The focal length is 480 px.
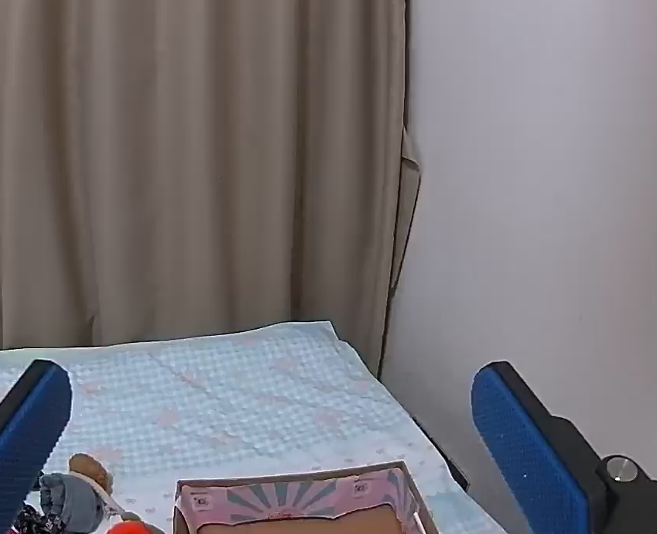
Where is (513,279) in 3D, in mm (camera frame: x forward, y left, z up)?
(759, -312, -26)

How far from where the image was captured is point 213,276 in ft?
3.453

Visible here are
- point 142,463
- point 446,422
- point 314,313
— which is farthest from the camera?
point 314,313

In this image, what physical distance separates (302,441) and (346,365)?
232 millimetres

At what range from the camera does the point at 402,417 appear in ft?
2.816

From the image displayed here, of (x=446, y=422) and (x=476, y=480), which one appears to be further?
(x=446, y=422)

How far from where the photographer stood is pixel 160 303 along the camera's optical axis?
3.503 ft

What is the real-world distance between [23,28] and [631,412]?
1.178 metres

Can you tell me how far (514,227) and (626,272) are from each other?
0.238 metres

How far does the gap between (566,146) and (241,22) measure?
637mm

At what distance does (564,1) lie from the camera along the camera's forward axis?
20.66 inches

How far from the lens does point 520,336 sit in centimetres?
75.1

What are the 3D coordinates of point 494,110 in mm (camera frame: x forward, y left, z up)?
(737, -287, 256)

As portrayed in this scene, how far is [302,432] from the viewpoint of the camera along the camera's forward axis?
2.639 feet

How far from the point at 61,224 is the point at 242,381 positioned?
0.513 meters

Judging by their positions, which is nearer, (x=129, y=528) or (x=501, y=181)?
(x=129, y=528)

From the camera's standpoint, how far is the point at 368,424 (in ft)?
2.738

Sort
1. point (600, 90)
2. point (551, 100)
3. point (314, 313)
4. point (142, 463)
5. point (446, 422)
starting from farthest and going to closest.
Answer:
point (314, 313) → point (446, 422) → point (142, 463) → point (551, 100) → point (600, 90)

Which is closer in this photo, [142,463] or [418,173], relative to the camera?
[142,463]

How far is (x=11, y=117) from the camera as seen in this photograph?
73.4cm

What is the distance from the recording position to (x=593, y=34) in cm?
49.6

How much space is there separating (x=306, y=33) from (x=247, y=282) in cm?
58.2

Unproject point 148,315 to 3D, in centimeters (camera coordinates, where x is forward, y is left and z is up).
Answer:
(108.0, 42.9, -12.2)
